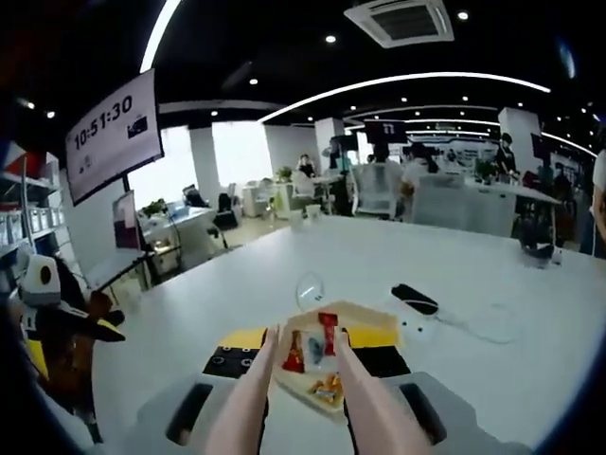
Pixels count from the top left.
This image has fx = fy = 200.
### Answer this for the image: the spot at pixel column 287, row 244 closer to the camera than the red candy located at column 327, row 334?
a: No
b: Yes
a: No

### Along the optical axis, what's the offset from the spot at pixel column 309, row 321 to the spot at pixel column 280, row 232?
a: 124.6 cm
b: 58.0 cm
b: 58.0 cm

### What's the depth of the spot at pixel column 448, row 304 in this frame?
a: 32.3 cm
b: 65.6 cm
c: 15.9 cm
a: 32.3 cm

